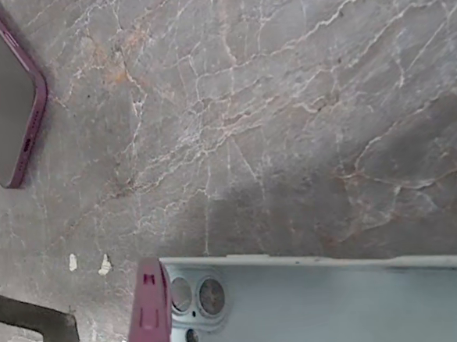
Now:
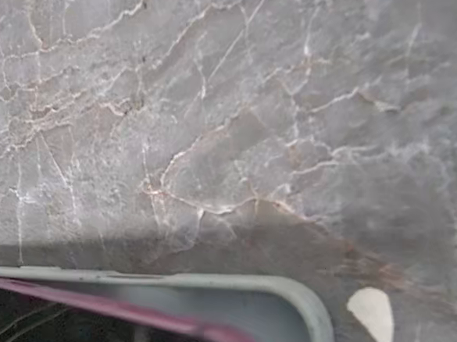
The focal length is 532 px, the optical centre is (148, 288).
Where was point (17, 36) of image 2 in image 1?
[212, 57]
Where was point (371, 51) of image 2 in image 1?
out of view
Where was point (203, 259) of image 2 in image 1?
[400, 231]
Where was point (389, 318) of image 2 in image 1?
out of view
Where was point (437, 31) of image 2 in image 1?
out of view
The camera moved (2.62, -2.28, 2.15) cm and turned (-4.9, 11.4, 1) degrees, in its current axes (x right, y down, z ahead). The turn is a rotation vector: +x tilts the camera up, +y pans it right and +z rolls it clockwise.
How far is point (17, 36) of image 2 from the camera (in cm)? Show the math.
Same point in image 1: (212, 57)
Lens distortion: small, but non-square pixels can throw off triangulation
Depth: about 17.6 cm
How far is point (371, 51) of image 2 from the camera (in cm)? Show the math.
Same point in image 1: out of view, so can't triangulate
Depth: about 11.0 cm
